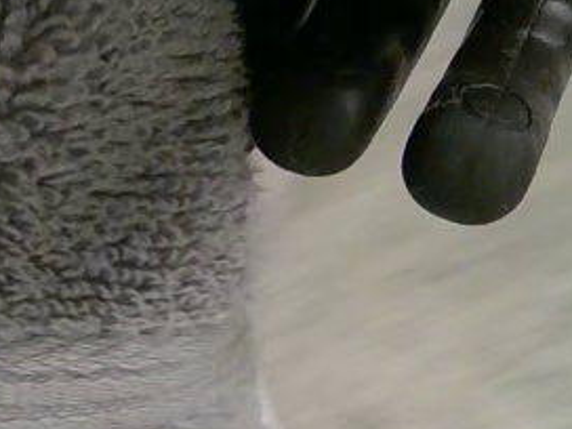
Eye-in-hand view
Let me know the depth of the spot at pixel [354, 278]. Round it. ~61 cm
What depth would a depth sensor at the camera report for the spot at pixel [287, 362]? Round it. ~62 cm
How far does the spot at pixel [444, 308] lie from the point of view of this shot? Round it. ~58 cm
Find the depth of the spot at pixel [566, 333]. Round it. ~55 cm
